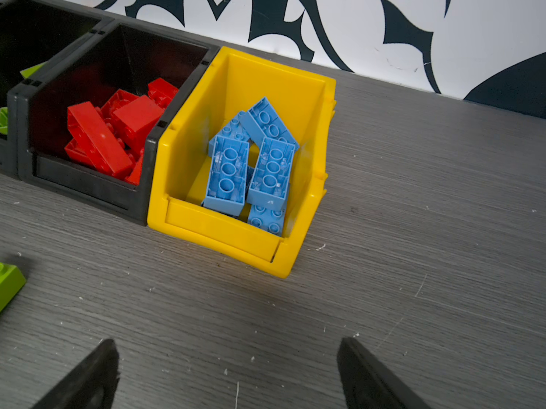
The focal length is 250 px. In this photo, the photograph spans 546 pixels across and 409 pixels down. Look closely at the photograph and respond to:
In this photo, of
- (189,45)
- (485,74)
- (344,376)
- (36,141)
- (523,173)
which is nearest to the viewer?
(344,376)

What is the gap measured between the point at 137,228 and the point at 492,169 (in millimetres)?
436

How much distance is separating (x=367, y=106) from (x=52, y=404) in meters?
0.430

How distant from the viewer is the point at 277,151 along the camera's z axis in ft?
0.791

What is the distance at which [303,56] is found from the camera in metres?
0.466

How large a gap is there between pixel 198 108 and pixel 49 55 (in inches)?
10.22

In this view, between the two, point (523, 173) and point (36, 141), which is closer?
point (36, 141)

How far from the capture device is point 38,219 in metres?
0.194

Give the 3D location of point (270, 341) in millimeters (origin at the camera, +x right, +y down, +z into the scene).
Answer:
(-3, 101, 194)

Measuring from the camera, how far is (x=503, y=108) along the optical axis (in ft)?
1.636

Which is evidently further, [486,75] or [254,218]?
[486,75]

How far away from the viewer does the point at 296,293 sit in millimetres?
220

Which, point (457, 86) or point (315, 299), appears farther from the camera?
point (457, 86)

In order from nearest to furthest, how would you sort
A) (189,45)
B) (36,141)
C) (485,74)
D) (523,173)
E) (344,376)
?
(344,376) < (36,141) < (189,45) < (523,173) < (485,74)

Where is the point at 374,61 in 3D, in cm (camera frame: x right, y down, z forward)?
(16.7, -22.8, 46.3)

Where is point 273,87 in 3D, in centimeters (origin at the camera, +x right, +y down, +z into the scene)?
(-0.3, -11.4, 26.2)

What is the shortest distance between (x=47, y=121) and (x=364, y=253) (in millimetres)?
309

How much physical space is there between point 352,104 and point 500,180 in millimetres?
200

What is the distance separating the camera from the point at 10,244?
178 millimetres

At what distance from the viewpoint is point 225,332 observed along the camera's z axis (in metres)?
0.189

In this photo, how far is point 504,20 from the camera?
411 mm

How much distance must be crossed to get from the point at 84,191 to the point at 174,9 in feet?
1.333

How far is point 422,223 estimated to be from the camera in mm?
295
